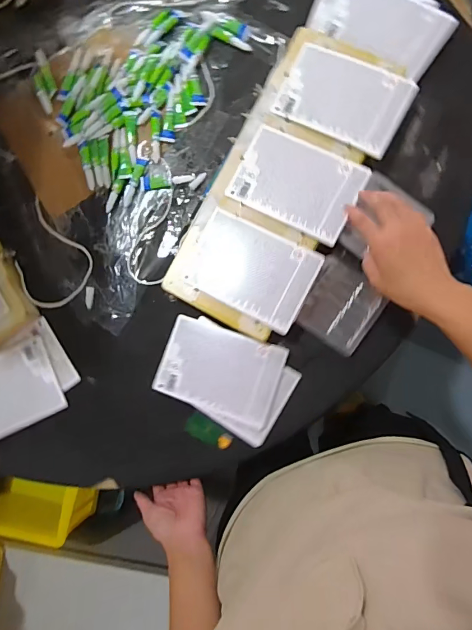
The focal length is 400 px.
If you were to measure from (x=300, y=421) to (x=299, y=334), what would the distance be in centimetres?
12.3

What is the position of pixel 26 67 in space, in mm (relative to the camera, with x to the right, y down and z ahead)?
(-335, -394, 643)

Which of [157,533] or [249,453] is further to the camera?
[249,453]

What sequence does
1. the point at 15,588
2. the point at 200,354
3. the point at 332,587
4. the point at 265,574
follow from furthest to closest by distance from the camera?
the point at 15,588 > the point at 200,354 > the point at 265,574 > the point at 332,587

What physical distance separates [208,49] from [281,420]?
0.57 meters

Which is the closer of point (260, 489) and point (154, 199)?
point (260, 489)

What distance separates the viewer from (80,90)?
630mm

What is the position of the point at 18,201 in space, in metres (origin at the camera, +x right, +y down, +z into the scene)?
(-0.345, -0.179, 0.639)

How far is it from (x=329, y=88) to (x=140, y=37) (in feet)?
1.04

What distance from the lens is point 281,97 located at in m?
0.57

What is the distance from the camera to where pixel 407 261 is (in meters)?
0.42

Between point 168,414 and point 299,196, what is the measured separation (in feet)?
1.23

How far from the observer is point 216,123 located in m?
0.61

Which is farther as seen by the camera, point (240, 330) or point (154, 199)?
point (154, 199)

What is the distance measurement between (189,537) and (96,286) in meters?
0.37

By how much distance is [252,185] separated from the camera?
0.56 meters

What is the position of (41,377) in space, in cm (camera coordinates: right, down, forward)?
(-29.3, 9.4, 60.6)

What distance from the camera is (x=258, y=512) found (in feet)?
1.52

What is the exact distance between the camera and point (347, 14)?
1.970 ft

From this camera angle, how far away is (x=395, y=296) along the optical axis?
1.432 feet

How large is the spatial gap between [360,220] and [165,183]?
1.013 feet

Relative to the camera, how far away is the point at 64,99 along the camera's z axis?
24.97 inches

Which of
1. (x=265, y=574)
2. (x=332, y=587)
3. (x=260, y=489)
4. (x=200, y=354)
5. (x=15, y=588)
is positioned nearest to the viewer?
(x=332, y=587)
